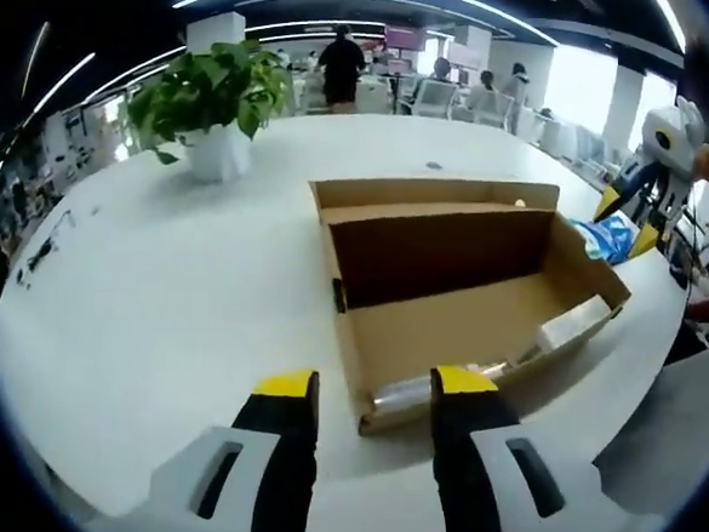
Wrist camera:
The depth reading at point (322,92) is 2.431m.
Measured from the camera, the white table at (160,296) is 0.257m away.
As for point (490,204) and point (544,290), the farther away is point (490,204).
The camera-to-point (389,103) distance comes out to 2.612m.
